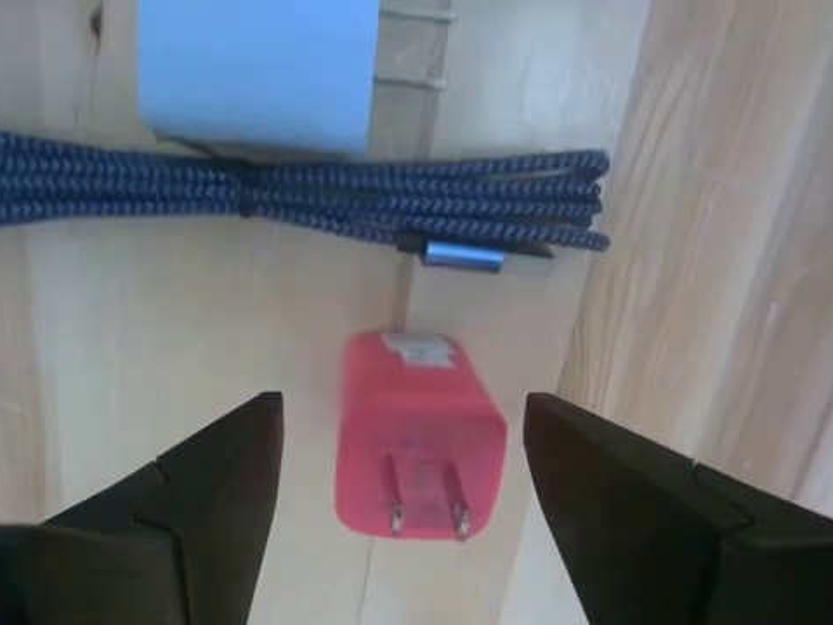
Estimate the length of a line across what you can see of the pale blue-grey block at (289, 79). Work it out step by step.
Real size ≈ 4.4 cm
Edges: (137, 79), (375, 79)
Size in the image = 375 - 137 = 238 px
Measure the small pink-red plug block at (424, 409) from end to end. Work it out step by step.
Real size ≈ 4.9 cm
Edges: (416, 539), (430, 333)
Size in the image = √((430 - 416)² + (539 - 333)²) = 206 px
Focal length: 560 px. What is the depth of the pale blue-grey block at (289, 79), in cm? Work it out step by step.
Distance from the camera = focal length × real size / size in the image = 560 × 4.4 / 238 = 10.4 cm
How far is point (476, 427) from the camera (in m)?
0.111
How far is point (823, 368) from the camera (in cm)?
15.1
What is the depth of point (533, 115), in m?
0.130
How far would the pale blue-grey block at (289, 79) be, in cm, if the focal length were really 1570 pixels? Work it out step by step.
Distance from the camera = focal length × real size / size in the image = 1570 × 4.4 / 238 = 29.0 cm
